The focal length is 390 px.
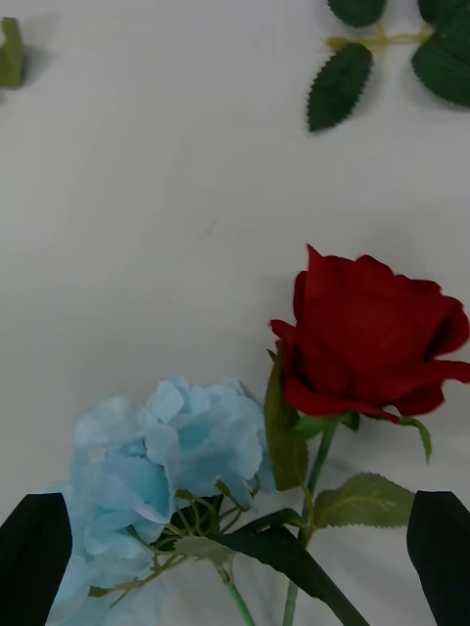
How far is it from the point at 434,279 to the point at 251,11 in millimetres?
191

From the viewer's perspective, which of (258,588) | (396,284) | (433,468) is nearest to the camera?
(396,284)

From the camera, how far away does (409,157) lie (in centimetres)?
19.3

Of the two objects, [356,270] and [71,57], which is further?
[71,57]

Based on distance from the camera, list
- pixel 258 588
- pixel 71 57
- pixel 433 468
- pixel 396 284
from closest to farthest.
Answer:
pixel 396 284
pixel 433 468
pixel 258 588
pixel 71 57

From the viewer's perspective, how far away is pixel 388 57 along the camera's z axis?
0.19 m

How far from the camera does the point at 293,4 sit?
0.711 feet

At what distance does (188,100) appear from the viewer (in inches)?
9.82

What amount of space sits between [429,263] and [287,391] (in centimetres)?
10.0

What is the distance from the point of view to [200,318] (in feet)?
0.82

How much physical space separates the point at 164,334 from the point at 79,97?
0.644ft

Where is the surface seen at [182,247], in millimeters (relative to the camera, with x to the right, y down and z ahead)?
(-31, -44, 255)

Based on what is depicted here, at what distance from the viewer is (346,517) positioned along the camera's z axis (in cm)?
18.3

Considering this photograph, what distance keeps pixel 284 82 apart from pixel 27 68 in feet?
0.77

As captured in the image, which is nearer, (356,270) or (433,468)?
(356,270)

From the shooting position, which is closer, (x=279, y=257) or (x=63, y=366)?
(x=279, y=257)

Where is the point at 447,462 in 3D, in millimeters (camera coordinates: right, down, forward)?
(108, 74, 189)

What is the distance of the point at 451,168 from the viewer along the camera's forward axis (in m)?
0.18

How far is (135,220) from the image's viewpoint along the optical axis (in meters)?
0.27

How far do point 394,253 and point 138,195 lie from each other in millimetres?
174

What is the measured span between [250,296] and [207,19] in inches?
7.07

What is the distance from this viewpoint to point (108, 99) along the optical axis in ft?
0.92

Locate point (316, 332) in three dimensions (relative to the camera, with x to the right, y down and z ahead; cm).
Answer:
(3.5, 0.7, 15.7)
